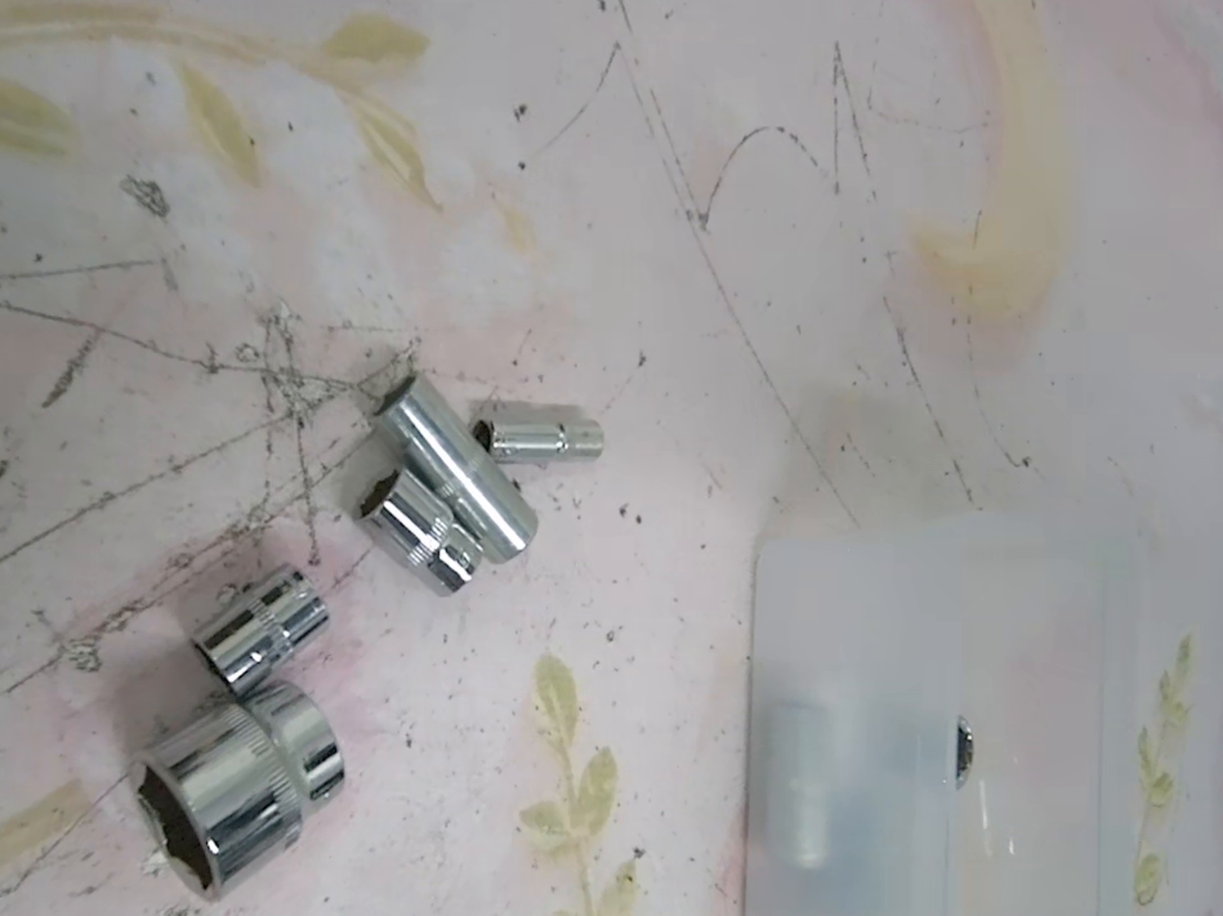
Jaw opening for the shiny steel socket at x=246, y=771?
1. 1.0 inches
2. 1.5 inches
2.
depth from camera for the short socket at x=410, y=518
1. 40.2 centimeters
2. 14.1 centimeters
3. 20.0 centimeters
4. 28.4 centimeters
3.
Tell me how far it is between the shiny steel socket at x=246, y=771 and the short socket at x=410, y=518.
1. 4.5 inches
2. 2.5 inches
2.
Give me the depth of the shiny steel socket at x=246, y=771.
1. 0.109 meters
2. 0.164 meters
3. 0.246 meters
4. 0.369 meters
2.
